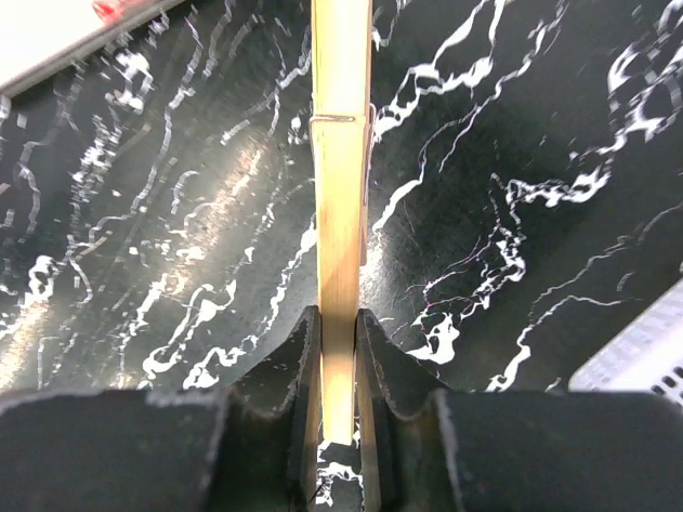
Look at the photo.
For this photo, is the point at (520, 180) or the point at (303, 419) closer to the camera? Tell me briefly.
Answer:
Should be the point at (303, 419).
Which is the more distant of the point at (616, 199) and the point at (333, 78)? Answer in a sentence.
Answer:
The point at (616, 199) is farther.
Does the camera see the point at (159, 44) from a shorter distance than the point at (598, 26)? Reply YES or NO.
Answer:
NO
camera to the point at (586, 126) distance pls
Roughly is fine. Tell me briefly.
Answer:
Looks like 278 millimeters.
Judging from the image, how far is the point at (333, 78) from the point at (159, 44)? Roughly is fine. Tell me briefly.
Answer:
About 290 millimeters, straight-line.
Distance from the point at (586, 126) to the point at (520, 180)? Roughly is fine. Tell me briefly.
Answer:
Around 53 millimeters.
